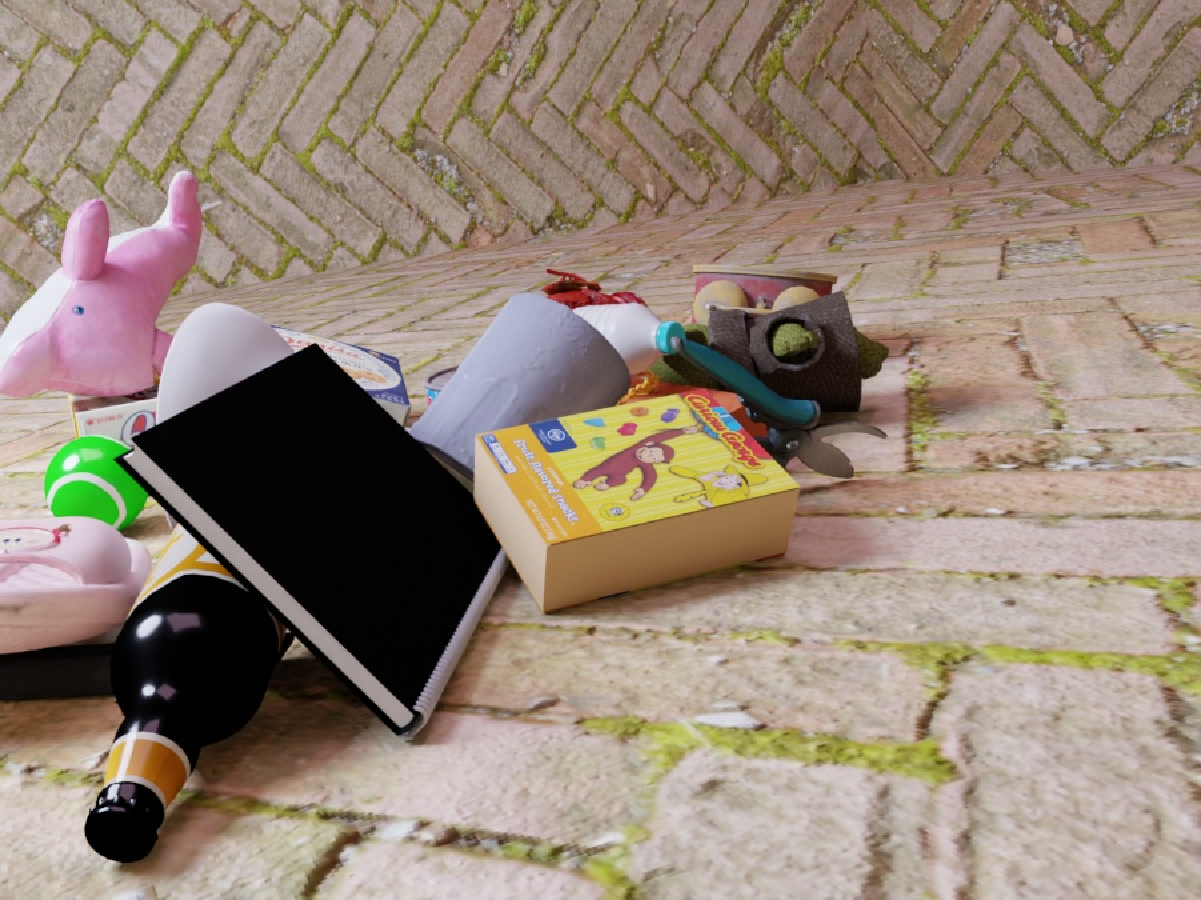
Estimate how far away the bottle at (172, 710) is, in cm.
46.2
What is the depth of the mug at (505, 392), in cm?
69.0
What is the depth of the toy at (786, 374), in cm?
82.8
